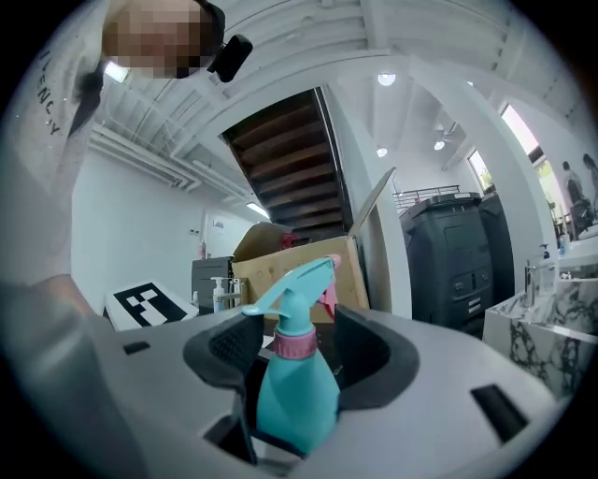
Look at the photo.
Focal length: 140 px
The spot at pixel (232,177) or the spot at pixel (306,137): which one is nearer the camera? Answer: the spot at pixel (306,137)
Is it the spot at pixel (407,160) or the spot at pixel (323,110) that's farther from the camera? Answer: the spot at pixel (407,160)
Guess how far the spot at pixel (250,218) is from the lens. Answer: ~3.86 m
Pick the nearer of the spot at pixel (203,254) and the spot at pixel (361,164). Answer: the spot at pixel (361,164)
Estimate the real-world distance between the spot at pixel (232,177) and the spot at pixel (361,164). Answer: ~2.34 m
